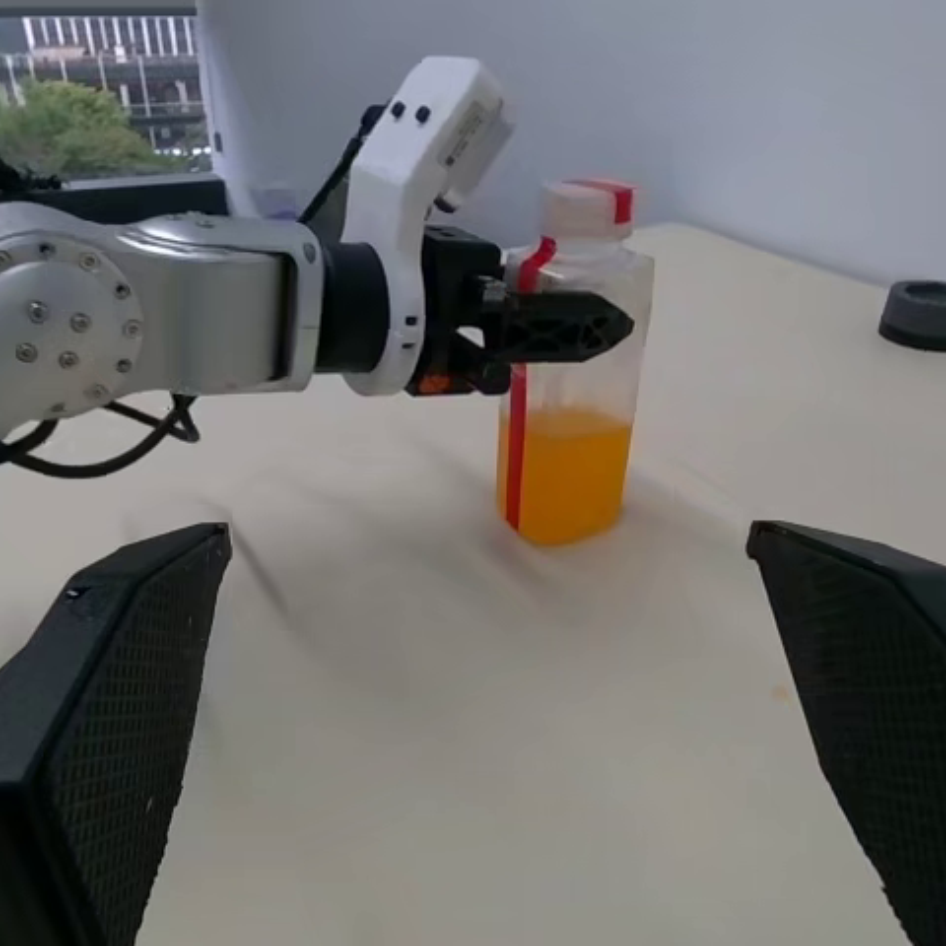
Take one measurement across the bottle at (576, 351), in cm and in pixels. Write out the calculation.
Actual span ≈ 16.0 cm
Opposite edges: (552, 544), (598, 183)
Span in the image = √((598 - 552)² + (544 - 183)²) = 364 px
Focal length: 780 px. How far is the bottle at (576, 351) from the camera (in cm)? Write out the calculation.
Distance = focal length · actual span / span in the image = 780 · 16.0 / 364 = 34.3 cm
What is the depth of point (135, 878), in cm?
7.0
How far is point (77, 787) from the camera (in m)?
0.06
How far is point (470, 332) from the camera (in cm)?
30.2
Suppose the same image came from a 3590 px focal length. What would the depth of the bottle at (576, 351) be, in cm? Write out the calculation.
Distance = focal length · actual span / span in the image = 3590 · 16.0 / 364 = 157.8 cm
